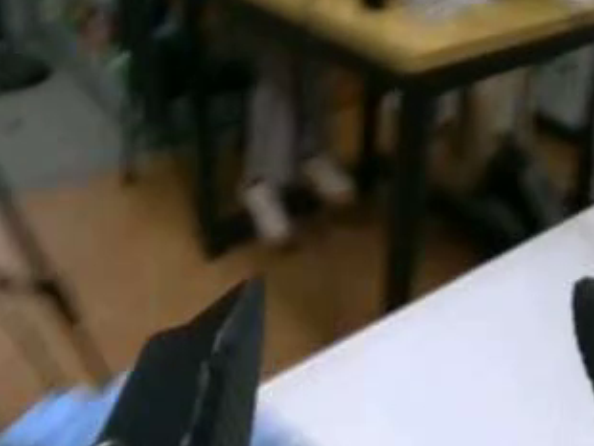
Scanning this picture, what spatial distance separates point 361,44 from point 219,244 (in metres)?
0.951

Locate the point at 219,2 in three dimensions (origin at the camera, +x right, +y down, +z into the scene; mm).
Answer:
(-193, -418, 1669)

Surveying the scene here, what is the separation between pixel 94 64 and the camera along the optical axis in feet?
10.118

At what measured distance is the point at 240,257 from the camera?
6.827 feet

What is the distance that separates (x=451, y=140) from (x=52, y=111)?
1.789 meters

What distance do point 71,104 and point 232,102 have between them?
1300mm

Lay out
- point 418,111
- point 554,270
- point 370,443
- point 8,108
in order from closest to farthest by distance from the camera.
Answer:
point 370,443, point 554,270, point 418,111, point 8,108

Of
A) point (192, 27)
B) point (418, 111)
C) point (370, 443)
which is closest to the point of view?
point (370, 443)

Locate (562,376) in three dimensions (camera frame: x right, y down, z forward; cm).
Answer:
(20.2, 8.7, 44.8)

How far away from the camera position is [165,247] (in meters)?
2.112

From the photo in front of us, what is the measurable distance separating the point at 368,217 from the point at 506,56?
3.528 ft

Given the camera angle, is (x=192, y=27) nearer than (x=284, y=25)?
No

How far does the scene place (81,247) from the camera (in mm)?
2119

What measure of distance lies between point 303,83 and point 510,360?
1.541m

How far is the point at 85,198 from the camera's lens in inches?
93.17

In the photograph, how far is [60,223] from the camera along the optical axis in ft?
7.325

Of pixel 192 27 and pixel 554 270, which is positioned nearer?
pixel 554 270

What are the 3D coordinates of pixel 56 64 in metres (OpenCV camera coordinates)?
(-1.209, -0.592, 3.358)

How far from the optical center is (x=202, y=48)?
188.8 centimetres

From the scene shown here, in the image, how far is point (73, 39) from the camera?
328.1 cm

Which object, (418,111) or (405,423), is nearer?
(405,423)

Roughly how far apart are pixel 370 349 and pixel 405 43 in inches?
30.38

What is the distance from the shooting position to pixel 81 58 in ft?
10.551
